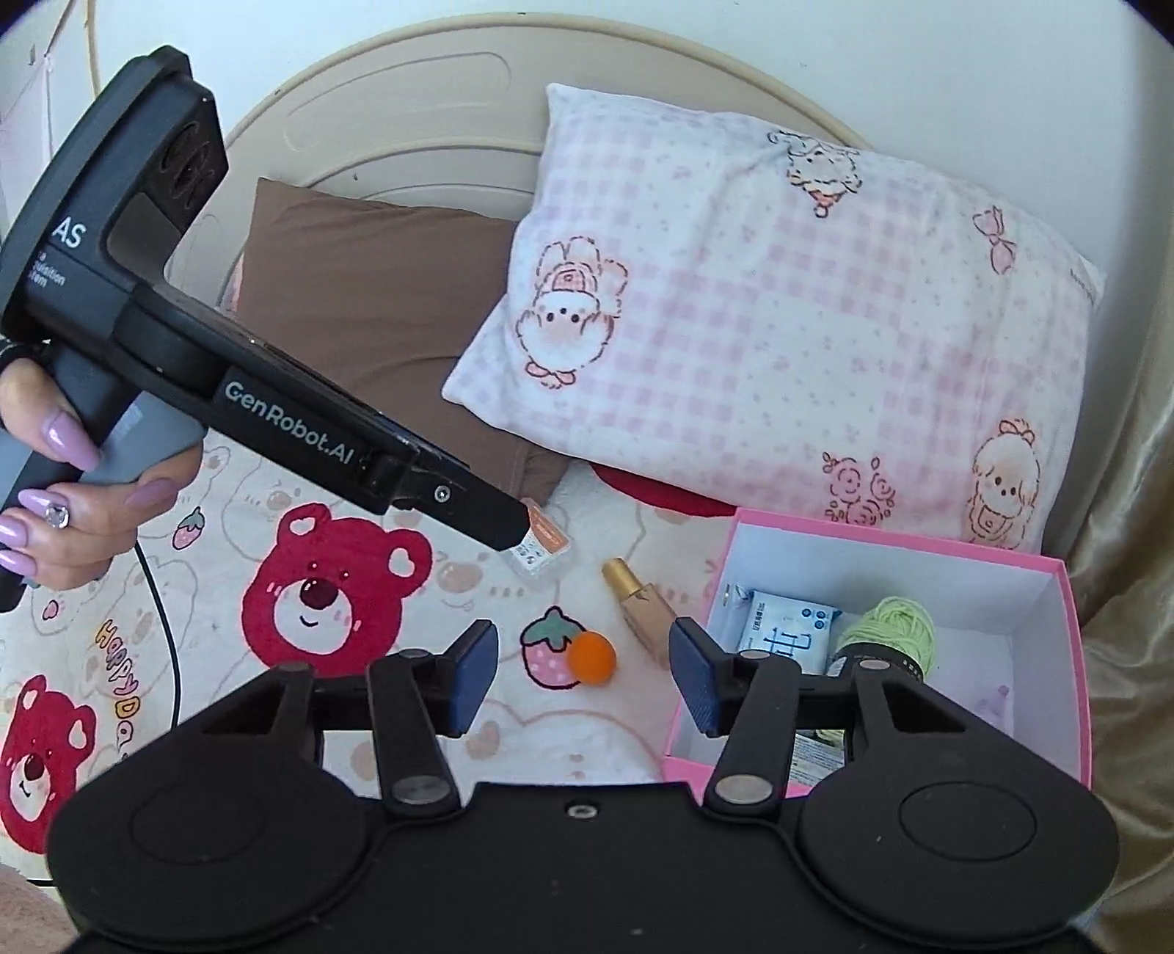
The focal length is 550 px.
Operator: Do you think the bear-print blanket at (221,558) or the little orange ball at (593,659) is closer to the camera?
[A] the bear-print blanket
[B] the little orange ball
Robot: B
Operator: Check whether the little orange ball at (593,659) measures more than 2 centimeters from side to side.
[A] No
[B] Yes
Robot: B
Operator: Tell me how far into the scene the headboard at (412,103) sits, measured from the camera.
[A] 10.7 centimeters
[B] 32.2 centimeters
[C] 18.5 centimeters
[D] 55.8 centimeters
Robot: D
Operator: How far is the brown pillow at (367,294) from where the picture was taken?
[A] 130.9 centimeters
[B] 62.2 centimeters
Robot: B
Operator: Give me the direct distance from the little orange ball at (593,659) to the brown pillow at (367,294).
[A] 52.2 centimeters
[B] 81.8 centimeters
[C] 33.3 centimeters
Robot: A
